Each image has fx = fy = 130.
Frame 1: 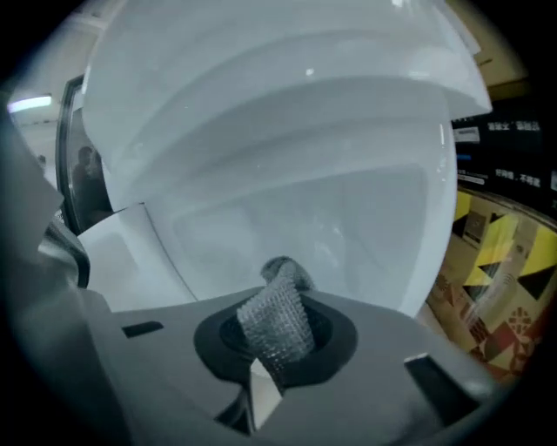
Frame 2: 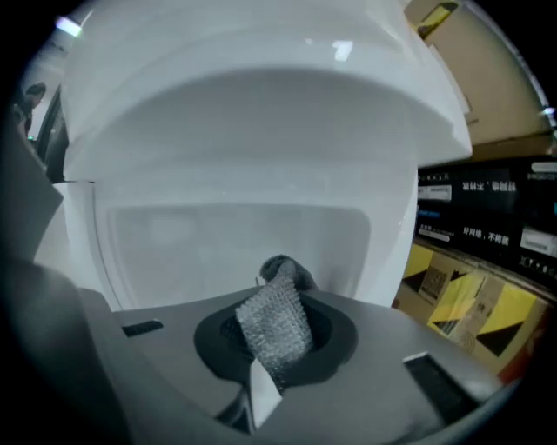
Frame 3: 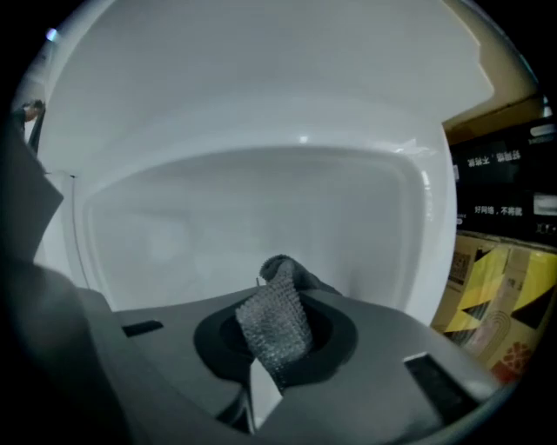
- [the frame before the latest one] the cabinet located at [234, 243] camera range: 9.6 in
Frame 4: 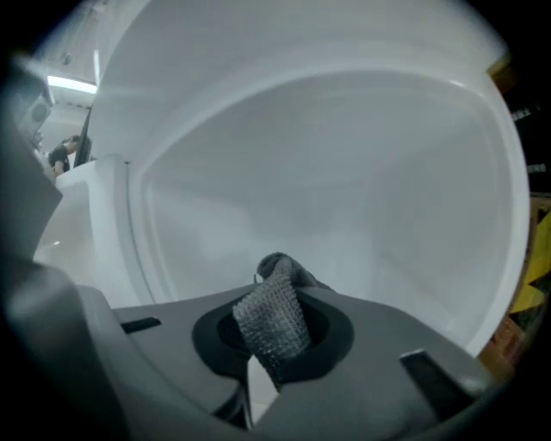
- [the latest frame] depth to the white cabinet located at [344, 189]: 7.3 in
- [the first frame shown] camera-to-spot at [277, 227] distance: 11.1 in
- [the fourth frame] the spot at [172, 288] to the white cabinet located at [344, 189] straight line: 20.4 in
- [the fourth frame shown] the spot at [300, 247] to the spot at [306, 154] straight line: 6.1 in
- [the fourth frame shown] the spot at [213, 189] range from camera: 10.1 in
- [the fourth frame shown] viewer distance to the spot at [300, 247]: 8.3 in
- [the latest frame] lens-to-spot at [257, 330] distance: 2.4 in
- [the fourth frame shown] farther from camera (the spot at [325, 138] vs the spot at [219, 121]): The spot at [219, 121]
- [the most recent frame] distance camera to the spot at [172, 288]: 12.3 in
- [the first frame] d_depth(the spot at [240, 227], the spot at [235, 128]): 2.8 in
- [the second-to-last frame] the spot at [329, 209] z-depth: 8.4 in
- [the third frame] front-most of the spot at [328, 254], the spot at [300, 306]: The spot at [300, 306]
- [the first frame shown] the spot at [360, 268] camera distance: 10.9 in
